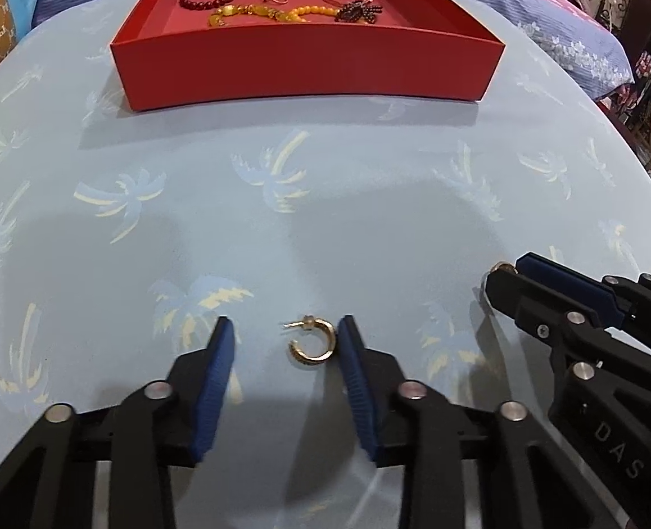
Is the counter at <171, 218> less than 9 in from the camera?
Yep
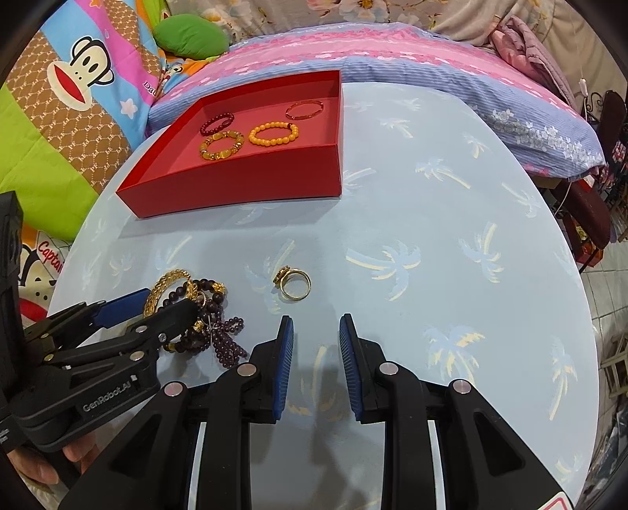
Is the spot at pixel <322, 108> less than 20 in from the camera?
Yep
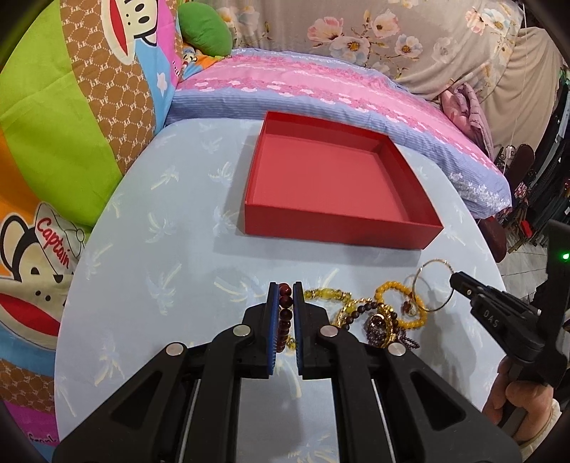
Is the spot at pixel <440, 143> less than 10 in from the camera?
Nope
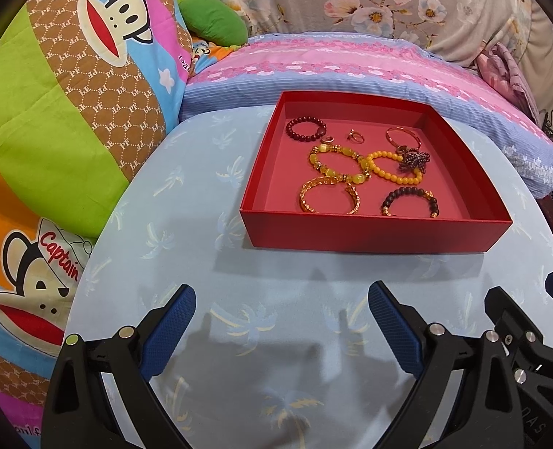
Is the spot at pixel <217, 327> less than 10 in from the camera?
Yep
